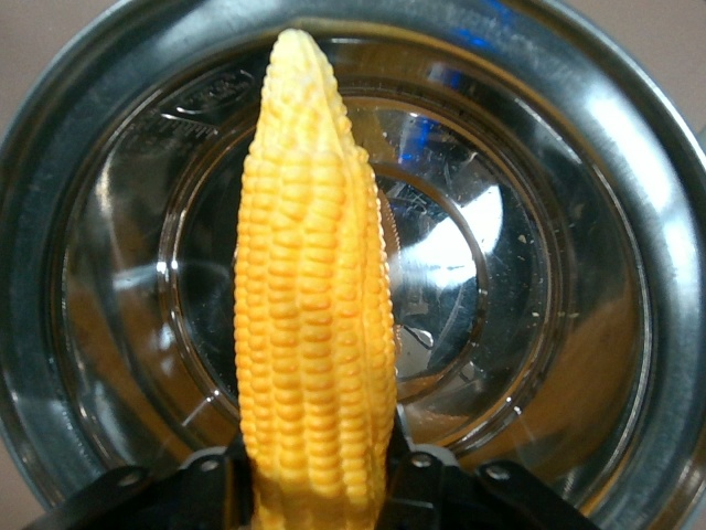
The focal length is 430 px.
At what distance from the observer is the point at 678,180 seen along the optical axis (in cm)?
13.4

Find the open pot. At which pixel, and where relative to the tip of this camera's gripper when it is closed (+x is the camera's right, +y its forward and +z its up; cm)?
(596, 221), offset (10.3, -0.1, 7.7)

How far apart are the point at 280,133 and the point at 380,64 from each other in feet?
0.278

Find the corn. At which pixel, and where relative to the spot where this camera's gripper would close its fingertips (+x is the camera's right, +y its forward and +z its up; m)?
(313, 320), offset (0.001, -0.062, 0.047)

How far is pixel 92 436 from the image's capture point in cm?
16.9

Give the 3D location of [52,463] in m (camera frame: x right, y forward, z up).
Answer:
(-0.112, 0.157, -0.073)

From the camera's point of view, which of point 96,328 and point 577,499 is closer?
point 577,499

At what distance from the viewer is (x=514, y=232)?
7.86 inches

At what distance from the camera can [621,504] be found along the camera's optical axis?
0.505 ft

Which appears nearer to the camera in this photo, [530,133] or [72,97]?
[72,97]

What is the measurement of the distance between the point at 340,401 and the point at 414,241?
0.117m

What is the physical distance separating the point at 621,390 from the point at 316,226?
0.447ft

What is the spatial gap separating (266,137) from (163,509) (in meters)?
0.094

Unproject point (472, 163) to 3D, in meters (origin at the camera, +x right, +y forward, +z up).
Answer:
(0.053, 0.193, 0.046)

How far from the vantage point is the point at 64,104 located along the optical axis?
0.140 m

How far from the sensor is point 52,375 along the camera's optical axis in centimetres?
16.3

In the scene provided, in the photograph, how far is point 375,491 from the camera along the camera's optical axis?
0.113 metres

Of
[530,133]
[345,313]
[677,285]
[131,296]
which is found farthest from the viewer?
[131,296]

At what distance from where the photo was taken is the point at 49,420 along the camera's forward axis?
0.160 metres
